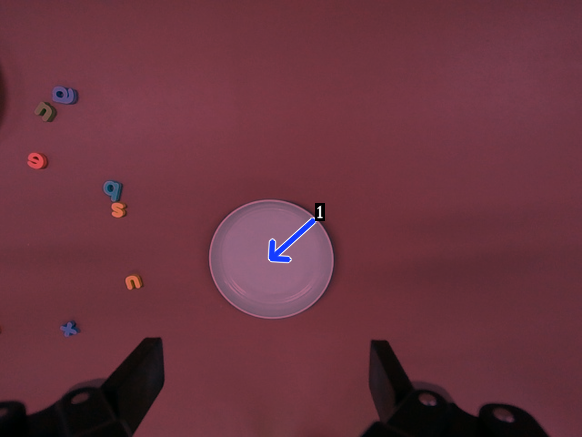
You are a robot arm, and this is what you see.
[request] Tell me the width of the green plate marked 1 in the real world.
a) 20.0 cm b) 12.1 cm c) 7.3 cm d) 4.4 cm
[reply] a) 20.0 cm
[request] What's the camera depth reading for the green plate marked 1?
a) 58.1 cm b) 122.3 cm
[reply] a) 58.1 cm
